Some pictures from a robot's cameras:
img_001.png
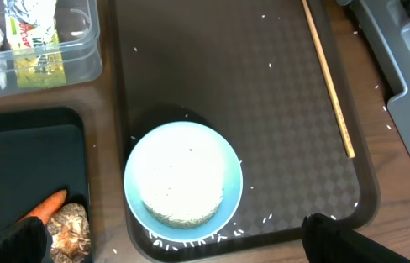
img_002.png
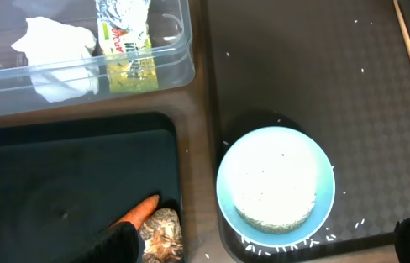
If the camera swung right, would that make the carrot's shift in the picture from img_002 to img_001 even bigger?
yes
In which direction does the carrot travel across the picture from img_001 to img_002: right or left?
right
